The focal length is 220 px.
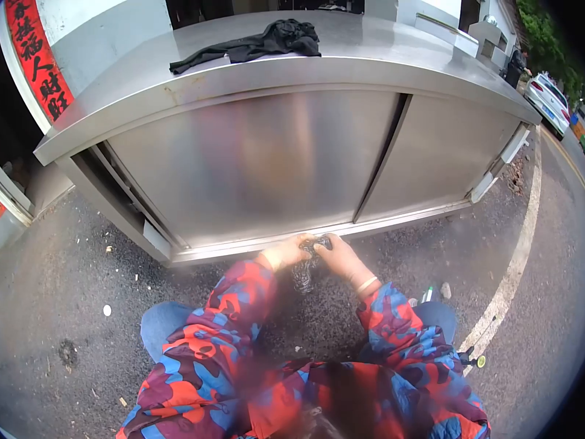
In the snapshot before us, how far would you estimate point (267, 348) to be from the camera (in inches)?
29.25

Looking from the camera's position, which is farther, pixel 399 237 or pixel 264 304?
pixel 399 237

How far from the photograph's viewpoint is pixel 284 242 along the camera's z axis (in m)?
0.494

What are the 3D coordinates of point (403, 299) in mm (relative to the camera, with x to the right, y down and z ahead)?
(218, 153, 377)

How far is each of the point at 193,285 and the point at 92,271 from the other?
71.9cm

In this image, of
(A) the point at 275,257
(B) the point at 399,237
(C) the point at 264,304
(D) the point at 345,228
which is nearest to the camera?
(C) the point at 264,304

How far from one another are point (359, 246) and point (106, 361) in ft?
4.480

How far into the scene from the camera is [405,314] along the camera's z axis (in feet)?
1.133

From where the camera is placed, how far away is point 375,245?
0.978 metres

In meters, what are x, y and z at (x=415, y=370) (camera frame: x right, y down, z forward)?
(0.186, 0.217, 0.234)

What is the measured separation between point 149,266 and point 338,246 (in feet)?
3.020

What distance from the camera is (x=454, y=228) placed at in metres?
1.030

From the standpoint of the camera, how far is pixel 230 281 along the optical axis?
1.392ft

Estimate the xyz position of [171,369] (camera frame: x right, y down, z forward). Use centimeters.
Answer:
(-15.3, 19.9, 21.1)

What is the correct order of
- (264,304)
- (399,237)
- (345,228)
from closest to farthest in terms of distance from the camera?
(264,304) < (345,228) < (399,237)

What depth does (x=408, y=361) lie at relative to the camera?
0.278m

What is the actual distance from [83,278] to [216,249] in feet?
3.247

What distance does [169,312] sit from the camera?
0.368 metres

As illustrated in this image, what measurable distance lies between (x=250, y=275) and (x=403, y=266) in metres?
0.785

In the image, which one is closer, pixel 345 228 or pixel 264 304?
pixel 264 304

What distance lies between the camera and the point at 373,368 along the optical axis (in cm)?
22.5

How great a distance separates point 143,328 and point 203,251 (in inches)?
17.03

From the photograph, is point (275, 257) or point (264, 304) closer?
point (264, 304)
